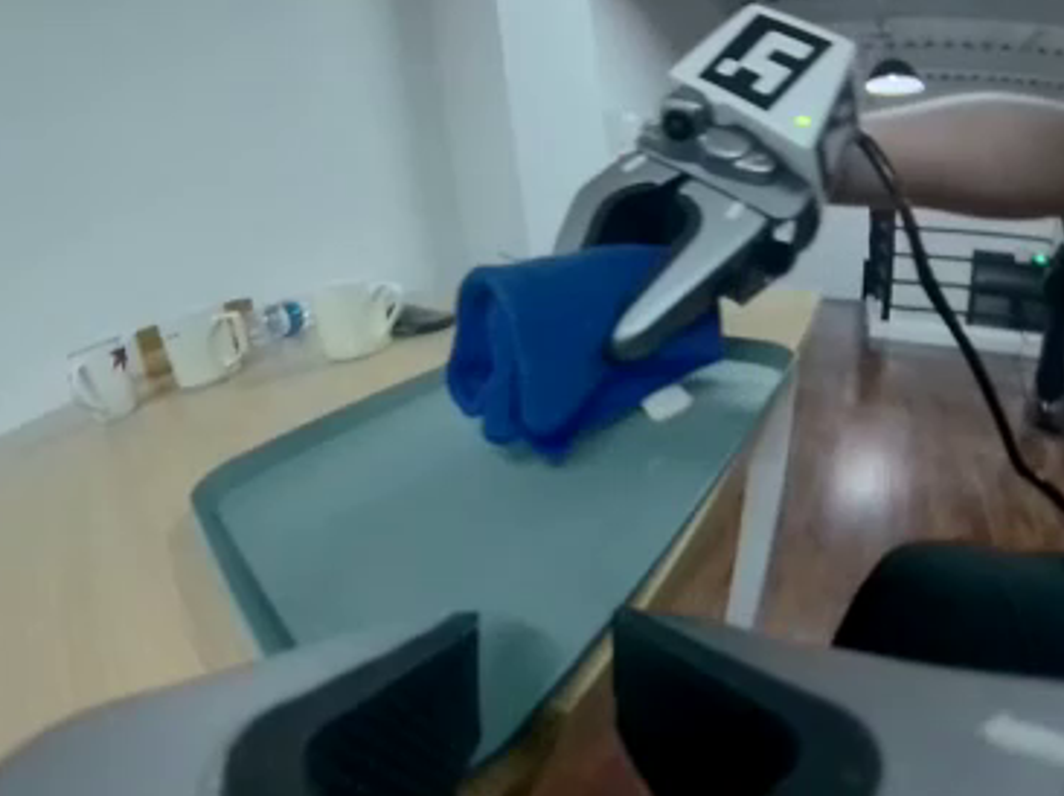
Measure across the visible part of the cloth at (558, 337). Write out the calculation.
True size: about 10.8 cm
Opposite edges: (458, 402), (649, 280)
Size in the image = sqrt((649 - 458)^2 + (402 - 280)^2) = 227 px
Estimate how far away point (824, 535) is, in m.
0.97
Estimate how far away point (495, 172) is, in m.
1.13
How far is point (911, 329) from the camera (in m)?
2.04
